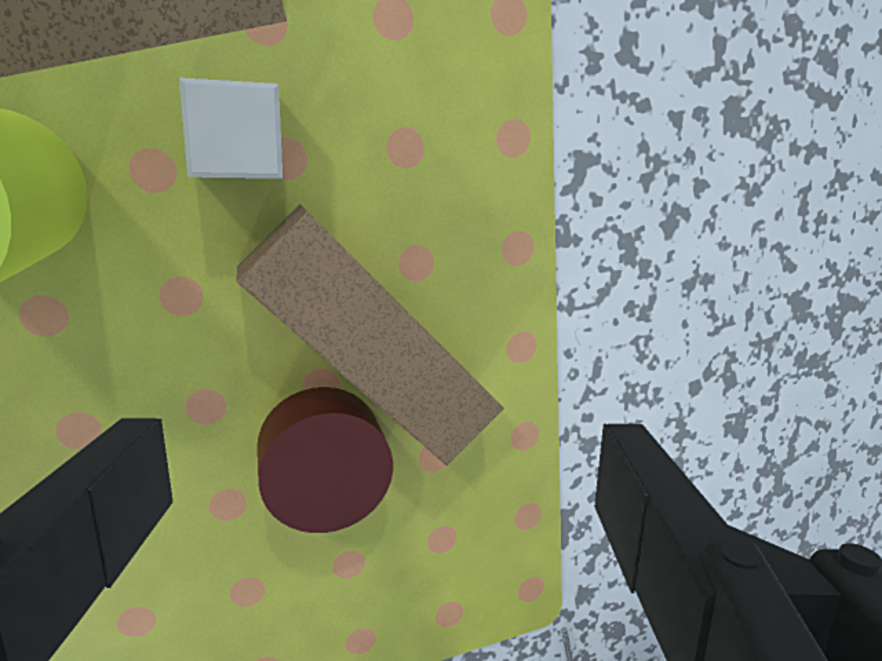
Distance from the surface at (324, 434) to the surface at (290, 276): 0.055m
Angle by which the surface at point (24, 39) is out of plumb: 71 deg
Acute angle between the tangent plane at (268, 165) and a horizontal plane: 1 deg
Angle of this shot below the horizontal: 66 deg
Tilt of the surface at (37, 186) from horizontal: 90 deg
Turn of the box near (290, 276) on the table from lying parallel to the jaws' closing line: 47 deg
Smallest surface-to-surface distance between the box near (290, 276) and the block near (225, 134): 0.011m
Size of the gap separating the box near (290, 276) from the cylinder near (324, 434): 0.007m
